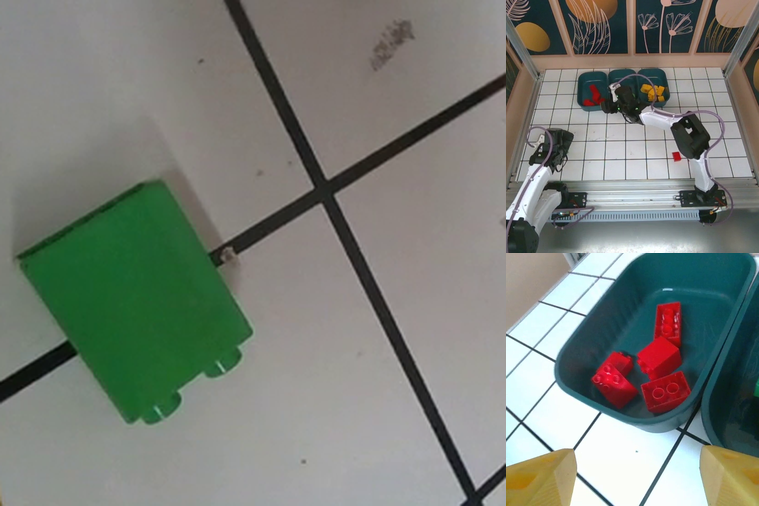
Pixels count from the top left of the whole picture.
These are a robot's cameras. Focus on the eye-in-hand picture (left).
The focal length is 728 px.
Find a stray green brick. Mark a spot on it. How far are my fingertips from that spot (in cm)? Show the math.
Where the fingertips would meet: at (350, 503), depth ≈ 9.4 cm
Stray green brick: at (136, 299), depth ≈ 14.3 cm
Forward = object depth - fingertip depth = 14.3 - 9.4 = 4.9 cm
Right of the fingertips ≈ -4.1 cm
Down from the fingertips ≈ -2.2 cm
Distance = sqrt(forward^2 + right^2 + down^2) = sqrt(4.9^2 + (-4.1)^2 + (-2.2)^2) = 6.8 cm
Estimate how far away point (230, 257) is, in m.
0.168
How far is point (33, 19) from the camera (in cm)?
14.5
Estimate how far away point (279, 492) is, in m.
0.176
